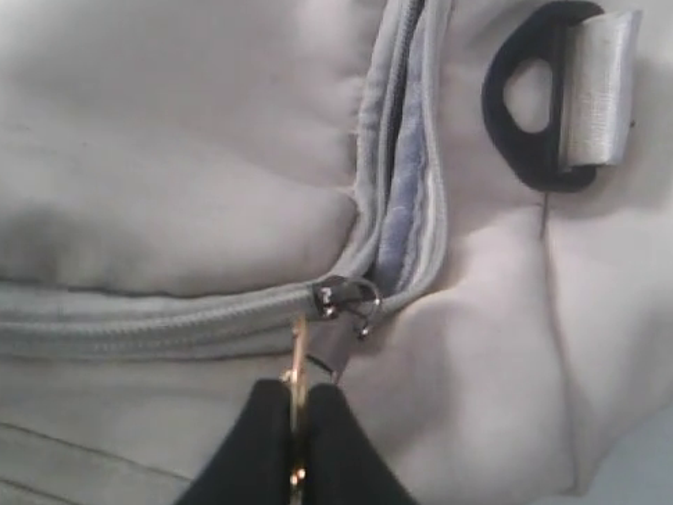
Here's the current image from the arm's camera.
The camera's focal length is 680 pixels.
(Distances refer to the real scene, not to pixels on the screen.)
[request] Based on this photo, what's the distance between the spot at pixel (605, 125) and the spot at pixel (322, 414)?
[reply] Approx. 7.9 centimeters.
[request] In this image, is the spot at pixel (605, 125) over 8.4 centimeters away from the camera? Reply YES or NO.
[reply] YES.
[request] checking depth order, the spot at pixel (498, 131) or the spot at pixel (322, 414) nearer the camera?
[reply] The spot at pixel (322, 414).
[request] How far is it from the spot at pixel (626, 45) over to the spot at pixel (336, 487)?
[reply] Approx. 10.3 centimeters.
